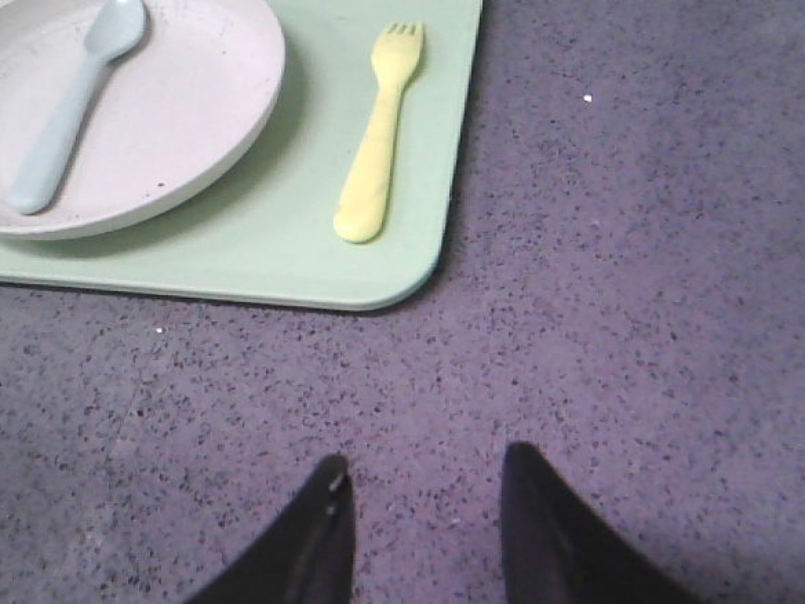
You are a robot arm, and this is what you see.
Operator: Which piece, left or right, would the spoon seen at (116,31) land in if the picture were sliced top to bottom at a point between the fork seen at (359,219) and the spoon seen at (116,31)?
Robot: Left
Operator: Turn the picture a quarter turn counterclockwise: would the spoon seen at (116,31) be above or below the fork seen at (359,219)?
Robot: Below
